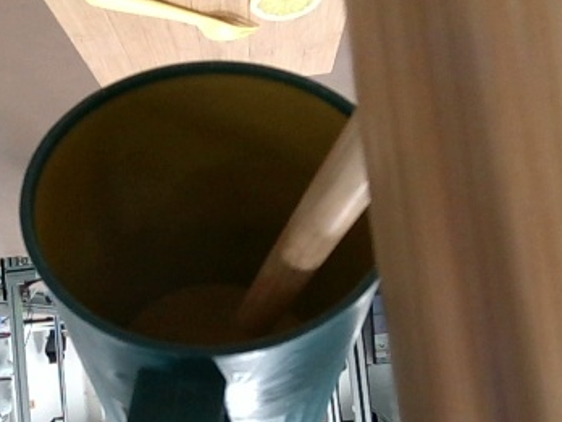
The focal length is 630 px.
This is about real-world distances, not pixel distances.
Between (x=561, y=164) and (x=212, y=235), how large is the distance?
12.4 centimetres

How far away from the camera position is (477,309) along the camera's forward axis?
0.207ft

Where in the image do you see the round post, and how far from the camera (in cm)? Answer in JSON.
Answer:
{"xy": [470, 164], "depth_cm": 6.5}

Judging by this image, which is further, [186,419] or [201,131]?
[201,131]

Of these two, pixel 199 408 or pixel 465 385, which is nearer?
pixel 465 385

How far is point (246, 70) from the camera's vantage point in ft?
0.460

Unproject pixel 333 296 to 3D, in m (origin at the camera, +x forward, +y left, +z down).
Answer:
(0.161, -0.013, 0.022)

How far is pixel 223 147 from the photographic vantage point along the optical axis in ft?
0.510

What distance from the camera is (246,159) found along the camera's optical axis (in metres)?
0.159

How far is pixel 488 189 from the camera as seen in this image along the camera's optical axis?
6.4cm

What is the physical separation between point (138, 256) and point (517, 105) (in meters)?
0.122

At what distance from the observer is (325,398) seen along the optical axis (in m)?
0.140

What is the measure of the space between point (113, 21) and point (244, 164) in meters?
0.405

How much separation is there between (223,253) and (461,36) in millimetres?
127

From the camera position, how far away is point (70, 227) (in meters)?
0.138

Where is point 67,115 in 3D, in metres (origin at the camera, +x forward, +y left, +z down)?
(0.128, 0.044, -0.020)

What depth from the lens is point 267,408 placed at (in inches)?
4.90

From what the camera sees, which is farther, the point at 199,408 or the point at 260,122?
the point at 260,122
